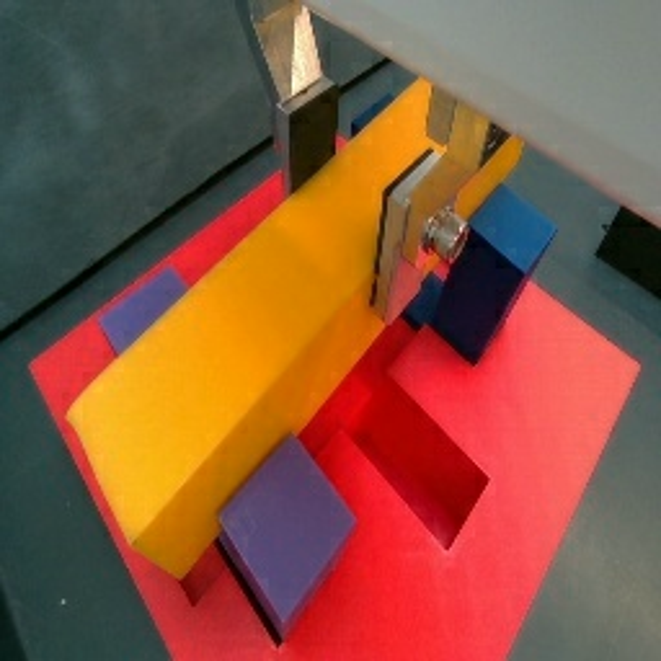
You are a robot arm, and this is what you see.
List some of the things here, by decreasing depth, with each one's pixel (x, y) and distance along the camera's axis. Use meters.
blue block: [422, 311], 0.237 m
red board: [463, 484], 0.200 m
blue block: [507, 238], 0.171 m
purple block: [145, 305], 0.148 m
purple block: [285, 528], 0.118 m

